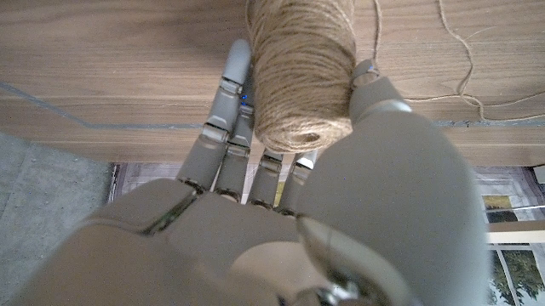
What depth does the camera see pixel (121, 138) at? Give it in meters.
Looks like 0.413 m.

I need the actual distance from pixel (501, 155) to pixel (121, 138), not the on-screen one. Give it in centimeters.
Straight line: 88.7 cm.

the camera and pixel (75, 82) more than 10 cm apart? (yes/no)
yes

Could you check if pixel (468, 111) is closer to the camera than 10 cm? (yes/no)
no

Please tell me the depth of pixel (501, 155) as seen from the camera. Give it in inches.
It's roughly 18.1 in from the lens.

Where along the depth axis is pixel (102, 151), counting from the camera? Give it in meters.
0.499 m.

